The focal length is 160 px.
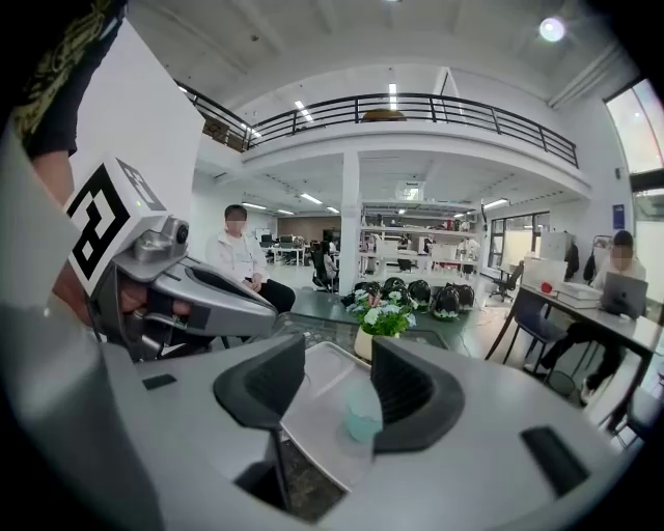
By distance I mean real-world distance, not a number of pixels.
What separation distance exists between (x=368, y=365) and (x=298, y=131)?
12.536 feet

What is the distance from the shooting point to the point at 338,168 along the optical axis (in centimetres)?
317.1

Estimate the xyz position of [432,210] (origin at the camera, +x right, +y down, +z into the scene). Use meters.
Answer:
(1.760, -0.977, 2.535)

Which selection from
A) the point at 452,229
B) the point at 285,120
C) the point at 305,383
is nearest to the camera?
the point at 305,383

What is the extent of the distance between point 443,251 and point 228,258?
2650mm

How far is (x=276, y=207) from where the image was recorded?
5.807 metres

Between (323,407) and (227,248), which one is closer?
(323,407)

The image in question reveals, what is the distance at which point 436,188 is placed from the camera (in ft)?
11.812

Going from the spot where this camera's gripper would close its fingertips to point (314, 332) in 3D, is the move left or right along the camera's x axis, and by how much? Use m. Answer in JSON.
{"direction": "left", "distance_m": 0.066}

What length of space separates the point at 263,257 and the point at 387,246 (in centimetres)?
172.2

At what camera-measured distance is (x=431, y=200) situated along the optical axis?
2.036m

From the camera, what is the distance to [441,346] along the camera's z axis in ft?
1.364

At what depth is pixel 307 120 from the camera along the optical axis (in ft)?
8.066

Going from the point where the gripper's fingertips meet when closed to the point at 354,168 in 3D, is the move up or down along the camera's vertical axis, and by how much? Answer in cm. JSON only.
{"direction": "up", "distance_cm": 152.0}

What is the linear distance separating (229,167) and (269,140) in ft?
3.519

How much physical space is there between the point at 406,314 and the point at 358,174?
243.9 cm

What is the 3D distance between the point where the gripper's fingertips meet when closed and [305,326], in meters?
0.492

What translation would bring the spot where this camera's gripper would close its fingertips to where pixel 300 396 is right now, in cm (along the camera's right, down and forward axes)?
(-6.6, 22.2, 15.5)

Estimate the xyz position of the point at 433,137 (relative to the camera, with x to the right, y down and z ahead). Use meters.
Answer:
(1.456, -1.889, 1.750)

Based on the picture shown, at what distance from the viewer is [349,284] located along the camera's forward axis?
2.456m

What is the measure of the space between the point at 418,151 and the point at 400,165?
1.020 m

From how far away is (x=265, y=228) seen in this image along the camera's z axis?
6577mm

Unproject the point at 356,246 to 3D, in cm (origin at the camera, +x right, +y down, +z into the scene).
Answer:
(31.8, -26.4, 241.0)

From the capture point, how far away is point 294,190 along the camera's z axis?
466.6 centimetres

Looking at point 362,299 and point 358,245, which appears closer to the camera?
point 362,299

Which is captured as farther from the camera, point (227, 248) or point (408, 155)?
point (408, 155)

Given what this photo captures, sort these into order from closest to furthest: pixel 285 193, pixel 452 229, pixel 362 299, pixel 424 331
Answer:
pixel 362 299
pixel 424 331
pixel 452 229
pixel 285 193
